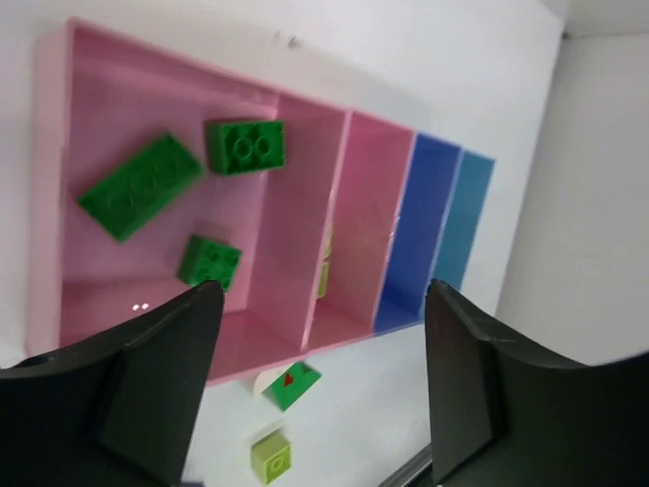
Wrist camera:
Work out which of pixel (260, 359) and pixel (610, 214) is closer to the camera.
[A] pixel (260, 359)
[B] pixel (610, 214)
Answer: [A] pixel (260, 359)
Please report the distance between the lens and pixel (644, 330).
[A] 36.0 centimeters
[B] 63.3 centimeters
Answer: [B] 63.3 centimeters
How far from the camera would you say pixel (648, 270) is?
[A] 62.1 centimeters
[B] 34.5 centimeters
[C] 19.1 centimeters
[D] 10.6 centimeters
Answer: [A] 62.1 centimeters
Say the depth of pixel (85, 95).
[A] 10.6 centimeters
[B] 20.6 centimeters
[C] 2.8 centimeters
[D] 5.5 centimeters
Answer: [B] 20.6 centimeters
